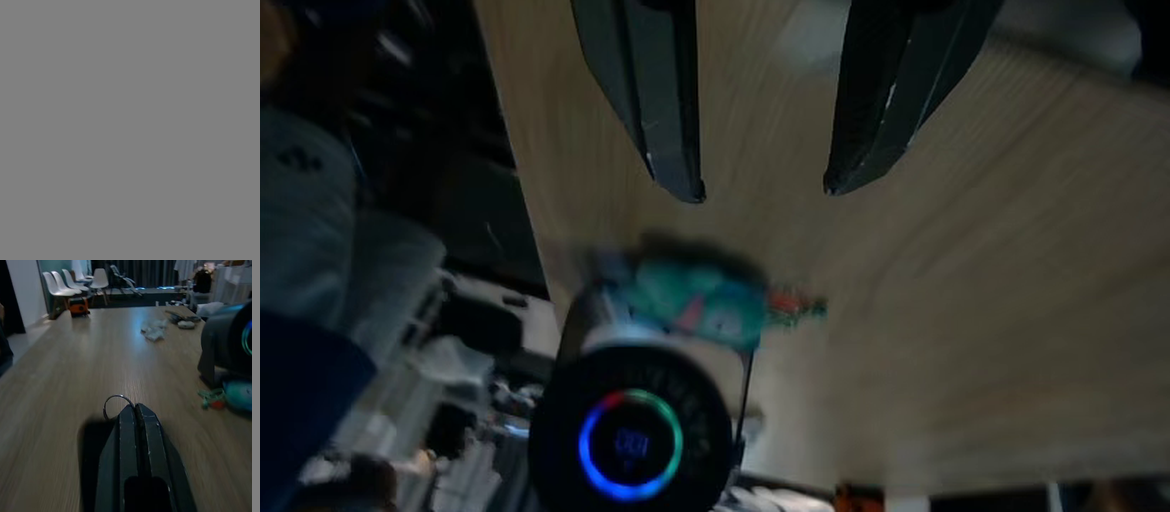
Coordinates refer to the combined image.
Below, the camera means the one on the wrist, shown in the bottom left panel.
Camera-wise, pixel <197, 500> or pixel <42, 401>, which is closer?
pixel <197, 500>

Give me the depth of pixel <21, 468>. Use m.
0.299

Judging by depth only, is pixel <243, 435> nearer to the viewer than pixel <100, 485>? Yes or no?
no

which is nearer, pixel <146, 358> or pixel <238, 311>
pixel <238, 311>

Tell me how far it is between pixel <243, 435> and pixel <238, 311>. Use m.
0.210

